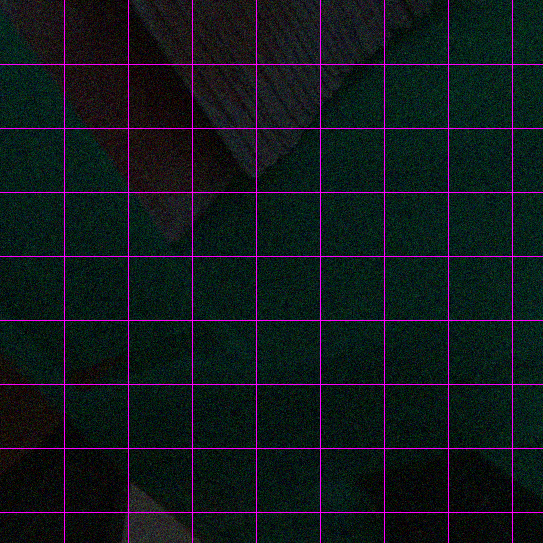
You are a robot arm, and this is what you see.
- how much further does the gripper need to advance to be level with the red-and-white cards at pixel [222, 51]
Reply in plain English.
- In the pointing direction, the distance still to close between the jaws and the red-and-white cards at pixel [222, 51] is 3.2 cm.
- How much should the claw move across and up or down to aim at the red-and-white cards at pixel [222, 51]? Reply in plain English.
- Before approaching the red-and-white cards at pixel [222, 51], the arm must first move 0.6 cm left and 6.5 cm up.
